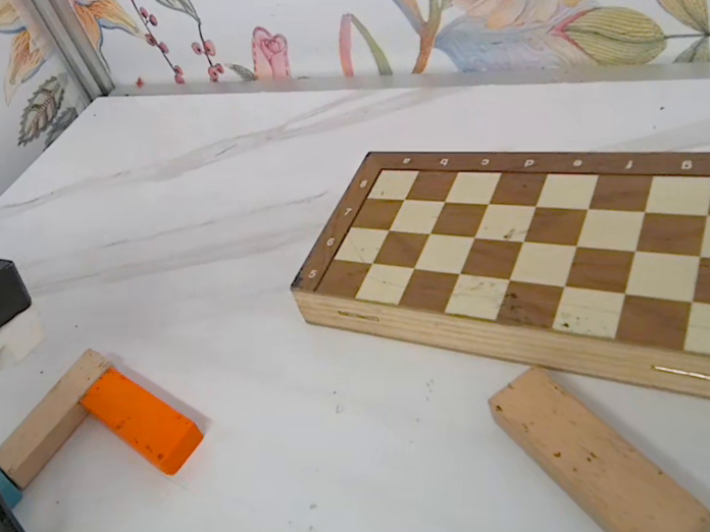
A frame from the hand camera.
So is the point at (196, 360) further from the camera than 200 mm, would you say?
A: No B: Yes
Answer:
B
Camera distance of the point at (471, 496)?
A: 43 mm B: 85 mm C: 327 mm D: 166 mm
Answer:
C
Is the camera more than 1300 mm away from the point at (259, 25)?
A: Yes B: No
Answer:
B
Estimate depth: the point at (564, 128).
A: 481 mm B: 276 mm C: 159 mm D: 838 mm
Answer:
A
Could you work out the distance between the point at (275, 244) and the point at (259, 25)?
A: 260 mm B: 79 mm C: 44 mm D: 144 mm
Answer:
A
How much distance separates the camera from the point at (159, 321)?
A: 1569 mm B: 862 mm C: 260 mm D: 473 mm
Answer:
D
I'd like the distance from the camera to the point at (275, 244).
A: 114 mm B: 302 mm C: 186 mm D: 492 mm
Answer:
D
